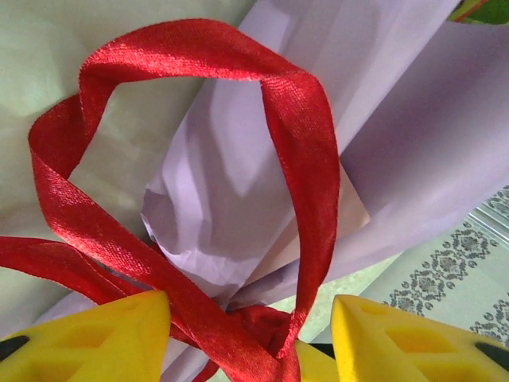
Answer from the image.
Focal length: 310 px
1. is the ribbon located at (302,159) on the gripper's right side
Yes.
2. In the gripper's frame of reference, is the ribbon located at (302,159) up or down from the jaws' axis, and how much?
Up by 44 millimetres.
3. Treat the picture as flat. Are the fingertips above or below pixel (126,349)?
Above.
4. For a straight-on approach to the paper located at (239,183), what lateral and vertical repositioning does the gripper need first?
Left by 4 millimetres; up by 32 millimetres.
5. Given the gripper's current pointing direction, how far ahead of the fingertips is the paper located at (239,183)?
21 millimetres.
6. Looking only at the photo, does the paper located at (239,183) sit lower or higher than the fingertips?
Higher.
